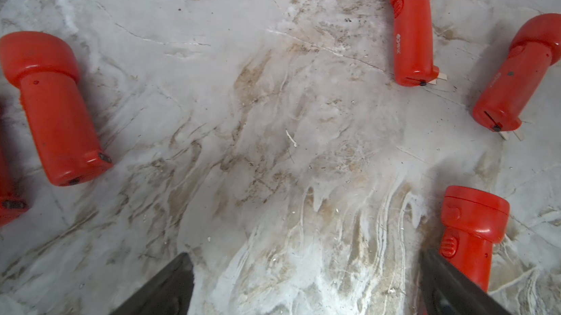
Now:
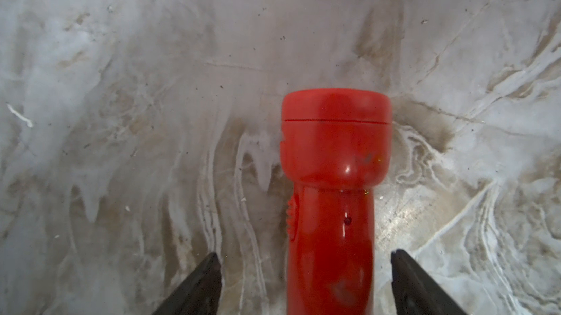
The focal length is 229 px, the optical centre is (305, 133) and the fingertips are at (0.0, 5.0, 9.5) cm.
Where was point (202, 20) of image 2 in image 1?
[399, 125]
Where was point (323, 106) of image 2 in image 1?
[479, 197]
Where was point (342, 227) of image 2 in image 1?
[482, 257]
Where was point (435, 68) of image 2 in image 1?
[513, 193]
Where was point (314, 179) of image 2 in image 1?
[469, 229]
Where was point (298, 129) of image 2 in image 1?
[463, 203]
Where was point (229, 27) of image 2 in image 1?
[412, 133]
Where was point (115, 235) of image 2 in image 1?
[326, 223]
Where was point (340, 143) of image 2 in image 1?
[486, 217]
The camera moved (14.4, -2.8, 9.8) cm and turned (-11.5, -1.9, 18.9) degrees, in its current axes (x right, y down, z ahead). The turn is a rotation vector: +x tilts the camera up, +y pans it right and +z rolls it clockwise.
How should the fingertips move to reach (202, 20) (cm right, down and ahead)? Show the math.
In image 1: (399, 125)
Lens distortion: small
Without the rotation = (399, 125) rotated by (11.5, 1.9, -18.9) degrees = (396, 45)
Parallax in x = 396 - 202 = 194 px
Pixels from centre = 396 - 305 = 91 px
Depth = (focal length × move right - pixels from centre × move ahead) / parallax = (229 × 14.4 - 91 × 9.8) / 194 = (3297.6 - 891.8) / 194 = 2405.8 / 194 = 12.4 cm
Right of the camera ≈ -5.6 cm
Down from the camera ≈ -5.8 cm
From the fingertips = (right, down, depth) - fingertips = (-5.6, -5.8, 12.4) - (0.0, 5.0, 9.5) = (-5.6, -10.8, 2.9) cm
Would closing now pinch that exact spot? no
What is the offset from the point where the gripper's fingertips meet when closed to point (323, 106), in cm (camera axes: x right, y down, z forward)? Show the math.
In image 1: (479, 197)
Lens distortion: small
Without the rotation = (479, 197) rotated by (11.5, 1.9, -18.9) degrees = (493, 90)
Parallax in x = 493 - 323 = 170 px
Pixels from centre = 493 - 305 = 188 px
Depth = (focal length × move right - pixels from centre × move ahead) / parallax = (229 × 14.4 - 188 × 9.8) / 170 = (3297.6 - 1842.4) / 170 = 1455.2 / 170 = 8.6 cm
Right of the camera = (x - centre x) × depth / focal length = (323 - 305) × 8.6 / 229 = 0.7 cm
Down from the camera = (y - centre y) × depth / focal length = (106 - 133) × 8.6 / 229 = -1.0 cm
From the fingertips = (right, down, depth) - fingertips = (0.7, -1.0, 8.6) - (0.0, 5.0, 9.5) = (0.7, -6.0, -0.9) cm
Would closing now pinch that exact spot? no
